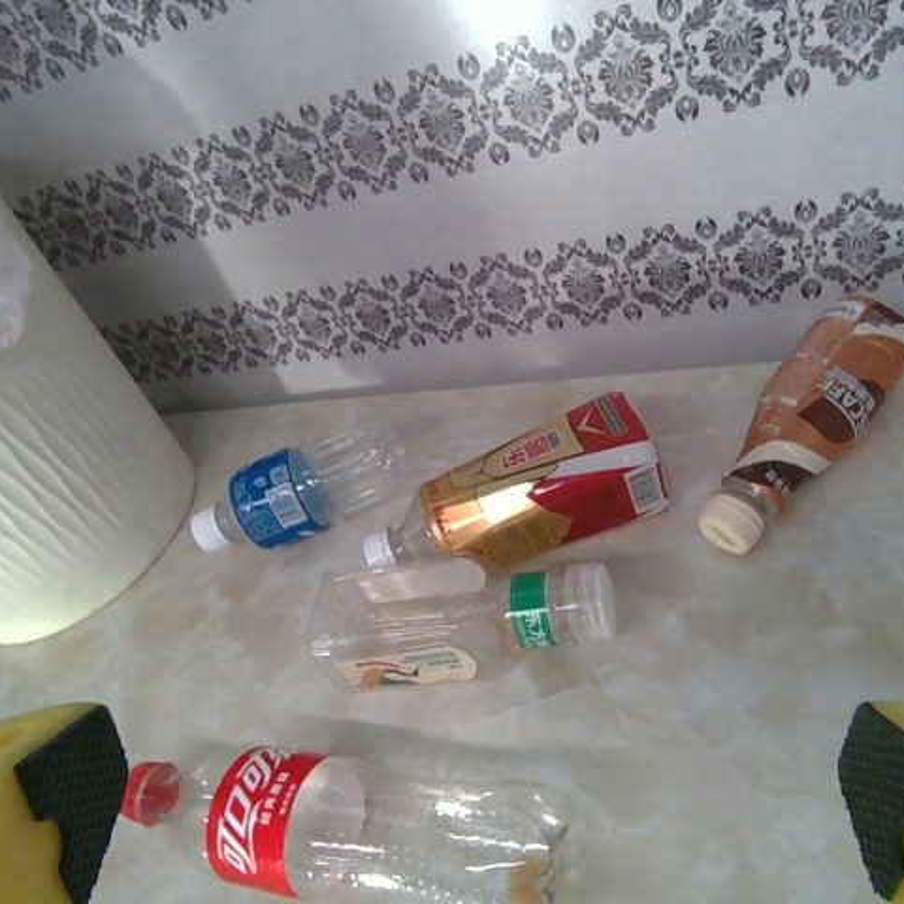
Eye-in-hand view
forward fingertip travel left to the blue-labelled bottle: 394 mm
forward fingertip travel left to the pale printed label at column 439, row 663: 234 mm
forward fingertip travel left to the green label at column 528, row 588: 245 mm
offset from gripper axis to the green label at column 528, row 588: 25 mm to the right / 152 mm down
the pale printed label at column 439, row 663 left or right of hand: Left
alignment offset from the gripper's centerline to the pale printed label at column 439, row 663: 21 mm to the left / 192 mm down
